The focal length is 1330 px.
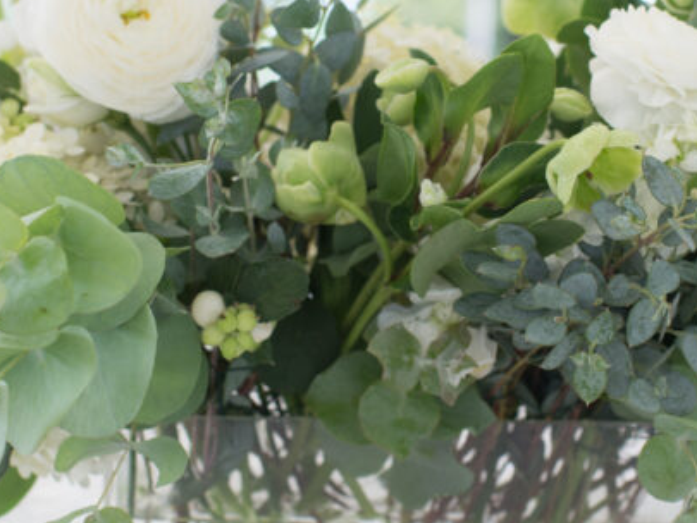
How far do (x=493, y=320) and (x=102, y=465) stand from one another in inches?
6.7

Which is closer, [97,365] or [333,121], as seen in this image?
[97,365]

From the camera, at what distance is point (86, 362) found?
0.39 meters

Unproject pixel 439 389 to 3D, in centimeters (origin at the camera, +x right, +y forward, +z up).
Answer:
(3, 46, -4)

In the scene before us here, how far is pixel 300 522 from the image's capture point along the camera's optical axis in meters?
0.52

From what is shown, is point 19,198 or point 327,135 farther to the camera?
point 327,135

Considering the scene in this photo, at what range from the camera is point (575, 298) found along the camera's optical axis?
43 cm

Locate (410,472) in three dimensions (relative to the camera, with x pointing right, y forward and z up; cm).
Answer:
(2, 50, -8)

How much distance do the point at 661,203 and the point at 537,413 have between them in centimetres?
12

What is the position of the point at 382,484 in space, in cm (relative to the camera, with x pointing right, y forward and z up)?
(1, 51, -8)

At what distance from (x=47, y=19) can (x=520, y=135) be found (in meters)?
0.17

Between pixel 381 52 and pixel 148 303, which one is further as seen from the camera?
pixel 381 52

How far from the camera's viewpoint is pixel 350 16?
19.3 inches

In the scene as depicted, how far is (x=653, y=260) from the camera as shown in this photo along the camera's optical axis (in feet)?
1.47

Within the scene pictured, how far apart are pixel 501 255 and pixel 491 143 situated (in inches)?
2.1

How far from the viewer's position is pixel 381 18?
502mm

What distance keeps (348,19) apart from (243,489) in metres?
0.18

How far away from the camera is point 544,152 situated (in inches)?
16.9

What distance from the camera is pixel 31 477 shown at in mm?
521

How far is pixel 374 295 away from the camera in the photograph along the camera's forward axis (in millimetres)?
489

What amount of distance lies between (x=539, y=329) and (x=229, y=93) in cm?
14
